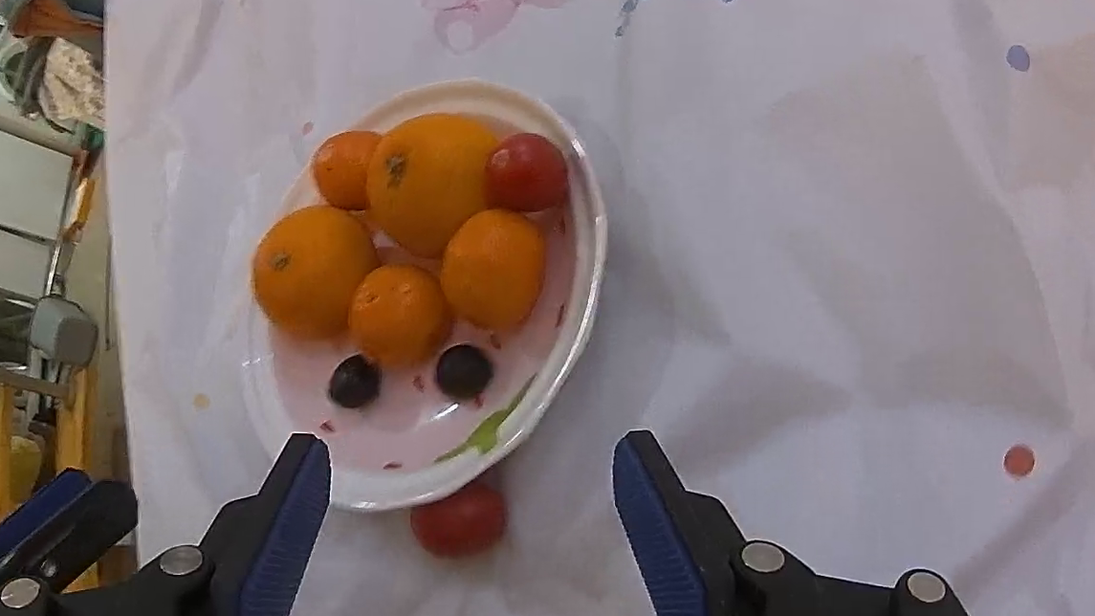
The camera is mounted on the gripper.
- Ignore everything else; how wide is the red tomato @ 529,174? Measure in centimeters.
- About 3.0 centimeters
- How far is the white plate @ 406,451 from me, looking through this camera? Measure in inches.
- About 9.4 inches
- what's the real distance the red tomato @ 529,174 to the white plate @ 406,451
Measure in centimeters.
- About 12.2 centimeters
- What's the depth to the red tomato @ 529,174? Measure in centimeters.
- About 21.1 centimeters
